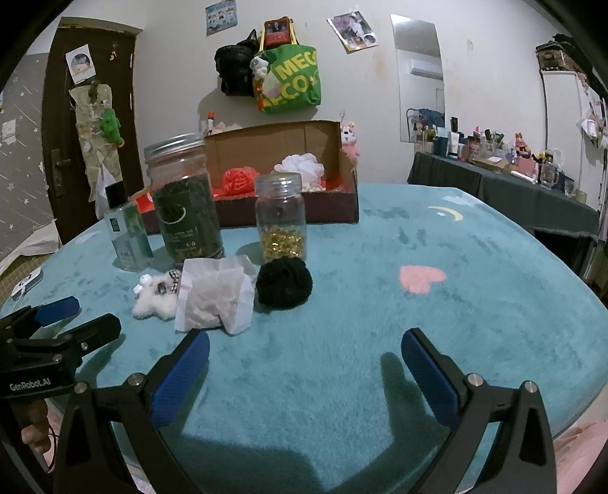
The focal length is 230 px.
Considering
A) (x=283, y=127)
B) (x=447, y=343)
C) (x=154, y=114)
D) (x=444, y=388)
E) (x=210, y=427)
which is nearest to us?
(x=444, y=388)

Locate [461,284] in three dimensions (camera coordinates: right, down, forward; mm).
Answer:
(133, 17, 166)

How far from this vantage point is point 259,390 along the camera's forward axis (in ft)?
0.35

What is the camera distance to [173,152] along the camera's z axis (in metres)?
0.14

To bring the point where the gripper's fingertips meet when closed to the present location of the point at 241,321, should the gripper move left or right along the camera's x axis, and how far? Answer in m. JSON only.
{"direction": "left", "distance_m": 0.042}

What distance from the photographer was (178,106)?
106.2 cm

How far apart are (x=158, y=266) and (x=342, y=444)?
244 mm

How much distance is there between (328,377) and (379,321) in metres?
0.05

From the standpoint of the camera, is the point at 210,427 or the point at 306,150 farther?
the point at 306,150

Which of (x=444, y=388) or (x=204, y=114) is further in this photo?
(x=204, y=114)

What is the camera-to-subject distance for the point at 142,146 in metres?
1.20

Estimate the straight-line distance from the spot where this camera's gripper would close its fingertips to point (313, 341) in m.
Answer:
0.01

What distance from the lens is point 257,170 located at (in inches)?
19.61

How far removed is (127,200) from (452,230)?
0.39 m

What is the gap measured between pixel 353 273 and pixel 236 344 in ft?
0.36

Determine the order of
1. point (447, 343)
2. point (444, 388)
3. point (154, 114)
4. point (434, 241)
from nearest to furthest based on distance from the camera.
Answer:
point (444, 388) < point (447, 343) < point (434, 241) < point (154, 114)

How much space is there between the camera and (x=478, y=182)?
0.58 m

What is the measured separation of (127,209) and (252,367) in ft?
0.68

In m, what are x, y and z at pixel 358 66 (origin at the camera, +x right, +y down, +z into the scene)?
(0.295, -1.073, 0.903)

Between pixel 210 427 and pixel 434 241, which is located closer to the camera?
pixel 210 427

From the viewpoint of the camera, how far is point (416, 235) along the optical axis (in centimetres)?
25.0

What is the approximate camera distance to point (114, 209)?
0.18 meters

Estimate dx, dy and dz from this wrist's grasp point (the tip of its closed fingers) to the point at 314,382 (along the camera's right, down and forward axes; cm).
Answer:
(0.4, 2.4, -2.0)

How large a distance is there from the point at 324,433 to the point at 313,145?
1.648 ft

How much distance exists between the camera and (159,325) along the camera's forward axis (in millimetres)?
147

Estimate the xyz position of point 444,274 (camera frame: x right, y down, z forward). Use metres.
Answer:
(0.123, 0.010, 0.180)

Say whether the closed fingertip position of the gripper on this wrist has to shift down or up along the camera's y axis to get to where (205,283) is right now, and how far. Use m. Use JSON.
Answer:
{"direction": "up", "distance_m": 0.023}
